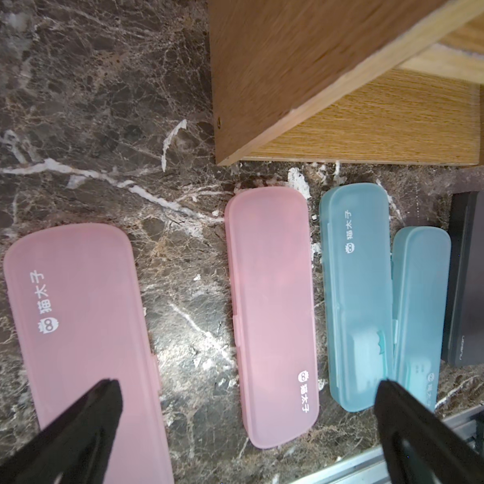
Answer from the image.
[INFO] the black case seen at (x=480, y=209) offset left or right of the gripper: Right 27.5 centimeters
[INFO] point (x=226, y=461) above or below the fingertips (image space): Below
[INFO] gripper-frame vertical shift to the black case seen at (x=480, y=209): Down 2.4 centimeters
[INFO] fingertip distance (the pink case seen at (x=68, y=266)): 14.6 centimeters
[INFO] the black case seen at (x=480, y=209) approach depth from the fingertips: 23.7 centimeters
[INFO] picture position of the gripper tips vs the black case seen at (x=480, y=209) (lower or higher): Lower
